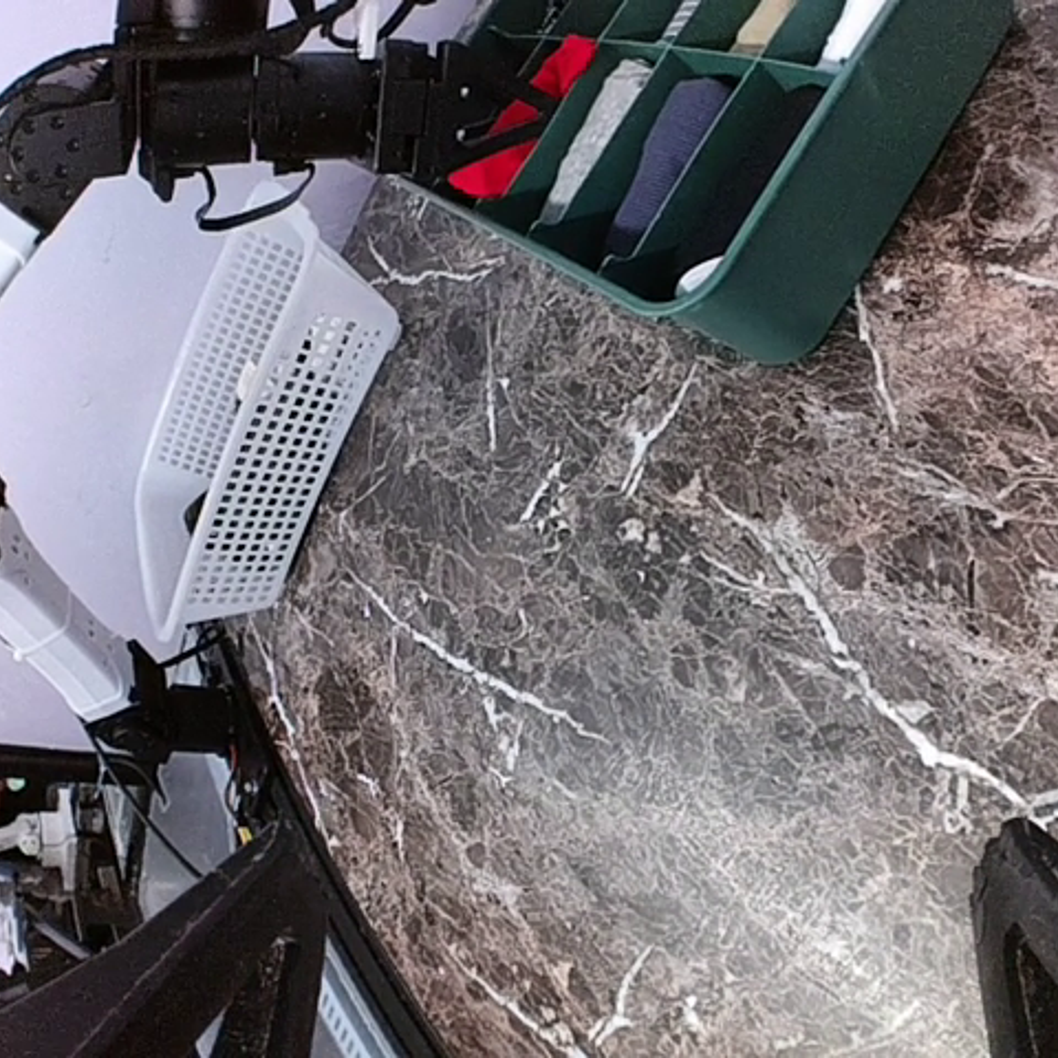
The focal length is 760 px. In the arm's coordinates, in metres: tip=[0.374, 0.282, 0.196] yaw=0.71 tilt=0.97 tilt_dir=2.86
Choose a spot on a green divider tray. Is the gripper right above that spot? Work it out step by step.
Green divider tray: at (794, 263)
Where the gripper would land: (978, 809)
Gap right in the picture ~ -0.025 m
Gap up in the picture ~ 0.187 m
Picture right, in the arm's axes = (cos(yaw), sin(yaw)) = (cos(0.71), sin(0.71)) = (0.758, 0.652)
Picture up, in the arm's axes = (-sin(yaw), cos(yaw)) = (-0.652, 0.758)
Move = gap right * picture right + gap up * picture up = -0.025 * (0.758, 0.652) + 0.187 * (-0.652, 0.758) = (-0.141, 0.125) m
Goal = tip + move = (0.374, 0.282) + (-0.141, 0.125) = (0.233, 0.407) m
Length of the move = sqrt((-0.141)**2 + 0.125**2) = 0.188 m
Lined up (within 0.02 m)? 0.188 >= 0.02, so no
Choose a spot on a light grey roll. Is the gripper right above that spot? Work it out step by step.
Light grey roll: at (629, 78)
Where the gripper would land: (978, 809)
Gap right in the picture ~ -0.088 m
Gap up in the picture ~ 0.325 m
Picture right, in the arm's axes = (cos(yaw), sin(yaw)) = (cos(0.71), sin(0.71)) = (0.758, 0.652)
Picture up, in the arm's axes = (-sin(yaw), cos(yaw)) = (-0.652, 0.758)
Move = gap right * picture right + gap up * picture up = -0.088 * (0.758, 0.652) + 0.325 * (-0.652, 0.758) = (-0.279, 0.189) m
Goal = tip + move = (0.374, 0.282) + (-0.279, 0.189) = (0.095, 0.471) m
Length of the move = sqrt((-0.279)**2 + 0.189**2) = 0.337 m
Lined up (within 0.02 m)? 0.337 >= 0.02, so no
